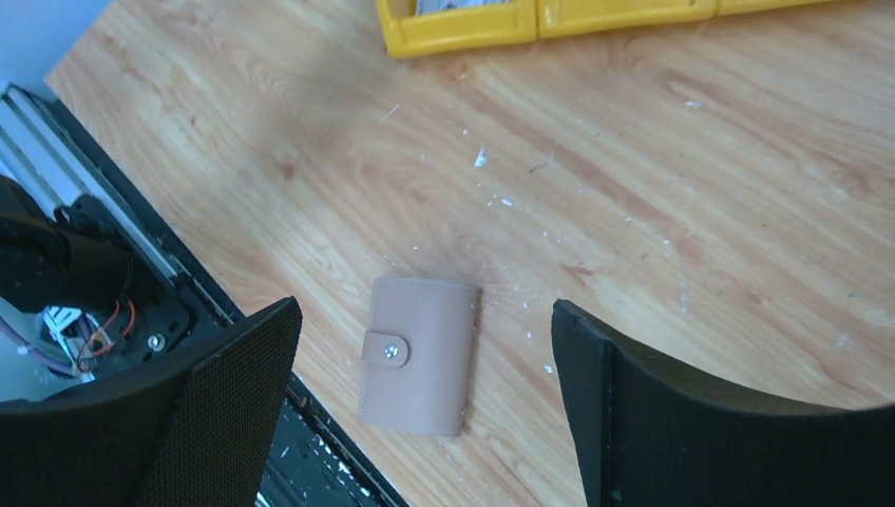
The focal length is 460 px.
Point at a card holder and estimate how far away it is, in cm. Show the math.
Location: (418, 337)
Edges: (407, 431), (426, 279)
Apparent size = √((426 − 407)² + (431 − 279)²) = 153 px
Physical size ≈ 10.4 cm
Depth = focal length × physical size / apparent size = 460 × 10.4 / 153 = 31.3 cm
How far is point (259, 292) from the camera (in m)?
0.384
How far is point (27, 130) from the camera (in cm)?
50.4
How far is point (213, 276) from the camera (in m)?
0.399
